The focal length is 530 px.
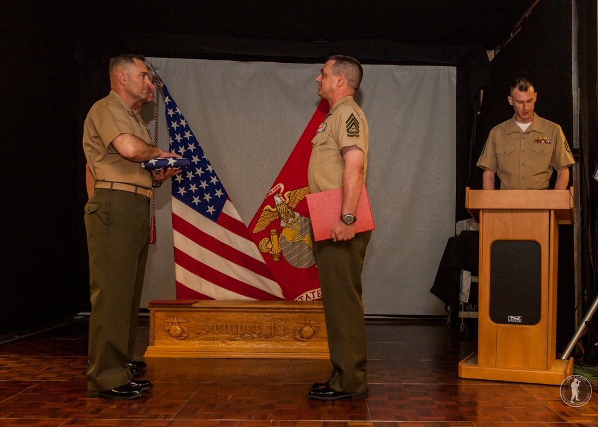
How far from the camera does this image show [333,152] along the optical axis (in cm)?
238

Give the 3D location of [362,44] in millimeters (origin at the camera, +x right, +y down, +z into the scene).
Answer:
(554, -1483, 4617)

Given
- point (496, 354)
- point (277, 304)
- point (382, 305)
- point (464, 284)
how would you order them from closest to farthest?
point (496, 354) → point (277, 304) → point (464, 284) → point (382, 305)

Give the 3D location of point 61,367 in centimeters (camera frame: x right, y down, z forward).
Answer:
(-131, 85, 291)

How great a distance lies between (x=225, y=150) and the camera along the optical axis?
4.89 metres

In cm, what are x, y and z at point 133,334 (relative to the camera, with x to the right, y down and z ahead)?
(-87, 63, 276)

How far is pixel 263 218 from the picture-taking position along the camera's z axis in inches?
169

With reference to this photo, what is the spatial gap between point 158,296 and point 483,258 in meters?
3.12

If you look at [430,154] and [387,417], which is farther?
[430,154]

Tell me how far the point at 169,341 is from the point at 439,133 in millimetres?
3066

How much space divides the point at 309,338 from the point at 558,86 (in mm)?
2393

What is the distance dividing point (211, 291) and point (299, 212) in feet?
3.40

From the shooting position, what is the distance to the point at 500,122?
442cm

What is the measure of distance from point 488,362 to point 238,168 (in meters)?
2.92

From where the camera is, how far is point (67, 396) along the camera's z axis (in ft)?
7.75

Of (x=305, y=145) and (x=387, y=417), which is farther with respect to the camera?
(x=305, y=145)

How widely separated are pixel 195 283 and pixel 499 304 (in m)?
2.02

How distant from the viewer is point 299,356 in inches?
127

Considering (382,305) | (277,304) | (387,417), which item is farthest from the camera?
(382,305)

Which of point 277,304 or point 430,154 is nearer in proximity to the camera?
point 277,304

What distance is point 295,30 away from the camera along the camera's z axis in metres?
4.50

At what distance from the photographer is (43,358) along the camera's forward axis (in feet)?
10.3

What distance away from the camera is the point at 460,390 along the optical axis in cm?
249
